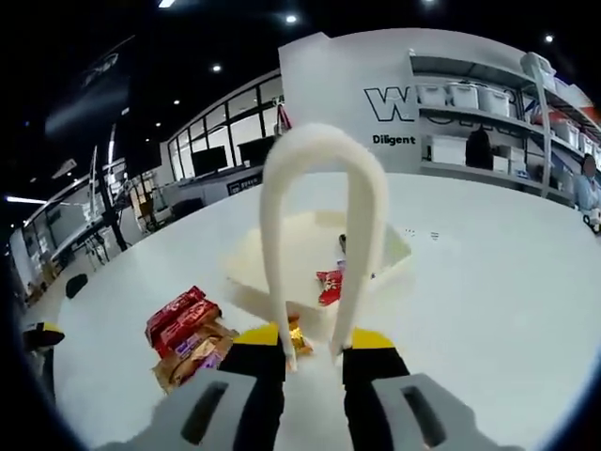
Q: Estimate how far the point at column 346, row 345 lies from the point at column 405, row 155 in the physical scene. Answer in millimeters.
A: A straight line from the point at column 405, row 155 to the point at column 346, row 345 would be 2339 millimeters long.
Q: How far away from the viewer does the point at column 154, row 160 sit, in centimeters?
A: From the viewpoint of this photo, the point at column 154, row 160 is 173.9 centimeters away.
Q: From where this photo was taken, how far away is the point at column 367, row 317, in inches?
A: The distance between the lens and the point at column 367, row 317 is 6.6 inches.
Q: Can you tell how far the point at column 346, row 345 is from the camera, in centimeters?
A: Looking through the camera, the point at column 346, row 345 is about 8.1 centimeters away.
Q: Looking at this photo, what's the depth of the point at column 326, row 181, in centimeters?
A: The range from the camera to the point at column 326, row 181 is 74.0 centimeters.
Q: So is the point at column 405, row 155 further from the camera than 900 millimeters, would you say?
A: yes
